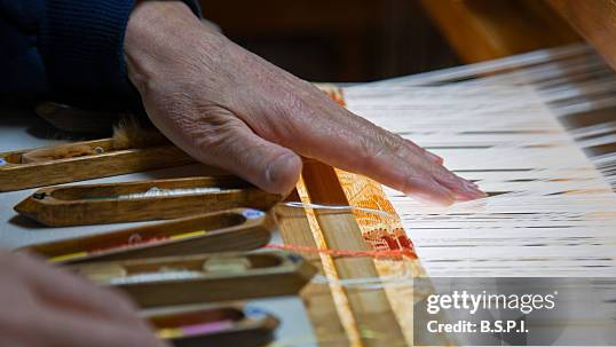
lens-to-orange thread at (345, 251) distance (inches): 36
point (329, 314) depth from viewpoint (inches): 32
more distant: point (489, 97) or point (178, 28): point (489, 97)
